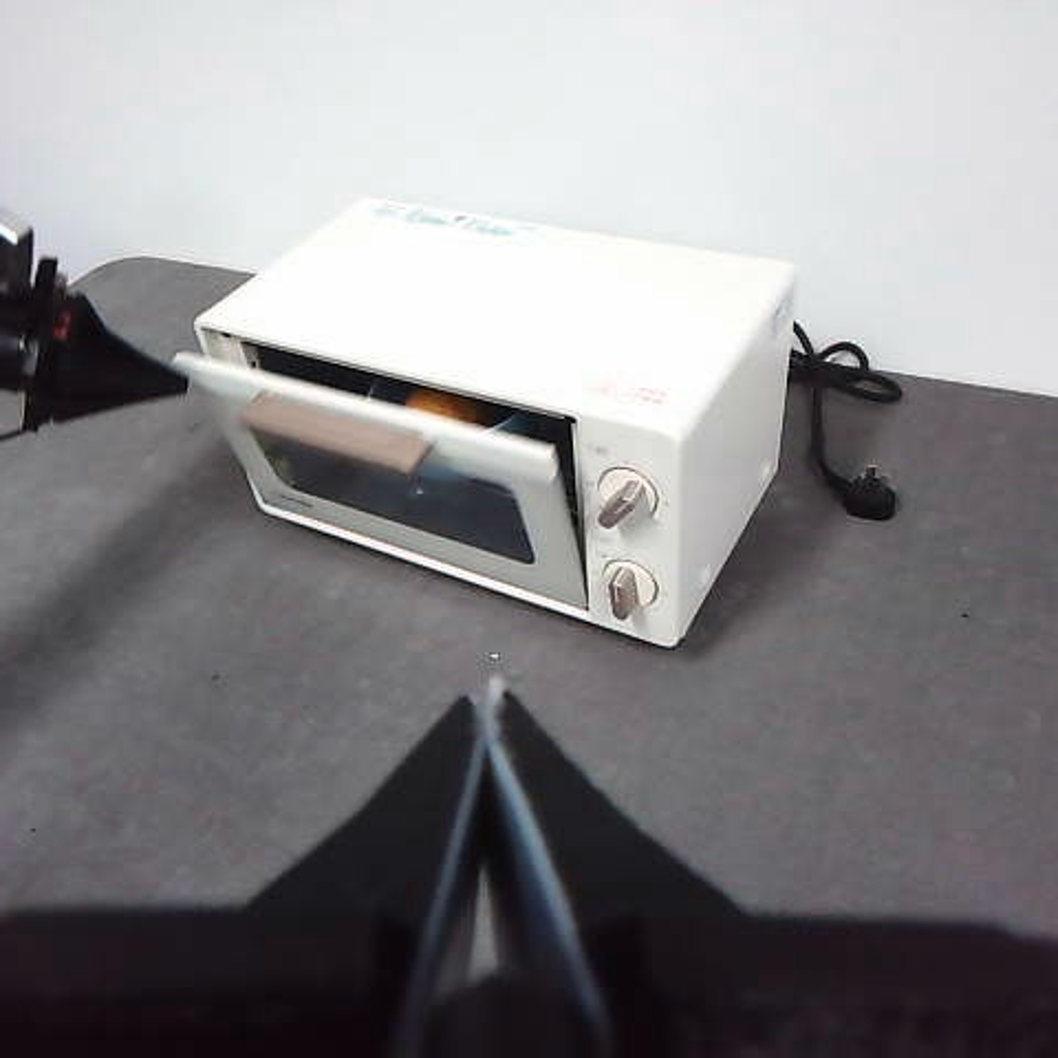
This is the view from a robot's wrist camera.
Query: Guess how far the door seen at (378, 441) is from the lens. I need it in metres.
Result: 0.623 metres.
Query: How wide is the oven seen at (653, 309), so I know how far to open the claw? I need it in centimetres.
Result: 26.4 centimetres.
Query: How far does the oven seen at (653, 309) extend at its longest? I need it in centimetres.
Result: 41.3 centimetres.
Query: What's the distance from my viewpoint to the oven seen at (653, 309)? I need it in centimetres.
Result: 63.2 centimetres.
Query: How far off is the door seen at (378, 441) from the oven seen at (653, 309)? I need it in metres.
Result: 0.194 metres.
